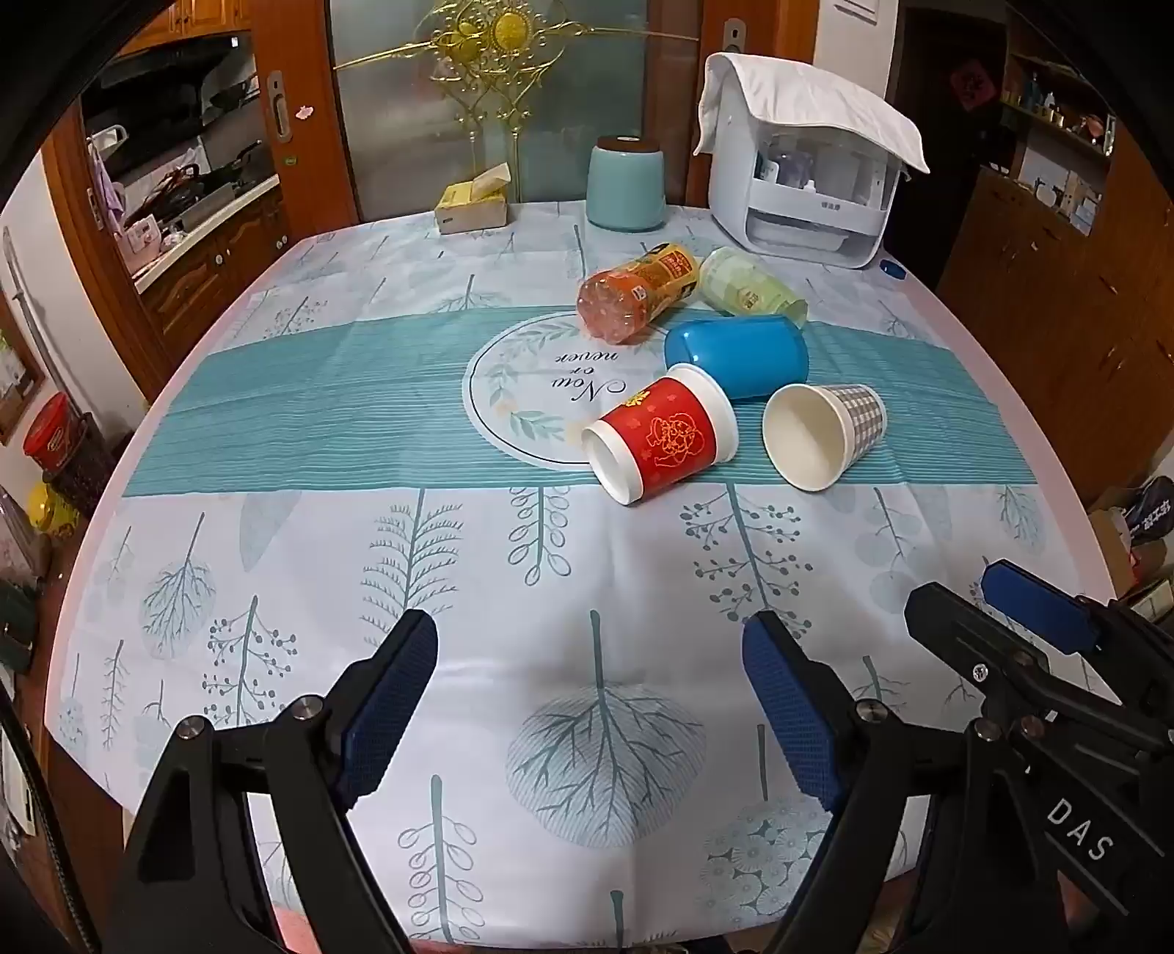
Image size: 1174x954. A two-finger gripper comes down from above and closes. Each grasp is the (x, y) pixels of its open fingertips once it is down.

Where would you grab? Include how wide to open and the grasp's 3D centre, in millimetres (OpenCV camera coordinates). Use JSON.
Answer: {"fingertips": [[630, 391], [724, 471]], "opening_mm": 83, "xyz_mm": [55, -43, 270]}

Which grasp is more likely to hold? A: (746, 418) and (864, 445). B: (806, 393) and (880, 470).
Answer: B

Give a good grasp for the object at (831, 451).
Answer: [[768, 388], [851, 481]]

